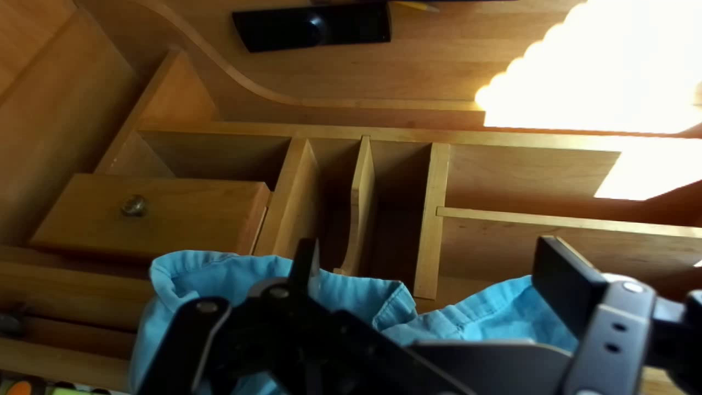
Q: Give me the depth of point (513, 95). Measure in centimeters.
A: 52.6
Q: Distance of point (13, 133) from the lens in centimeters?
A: 43.8
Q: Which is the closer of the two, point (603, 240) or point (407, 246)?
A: point (603, 240)
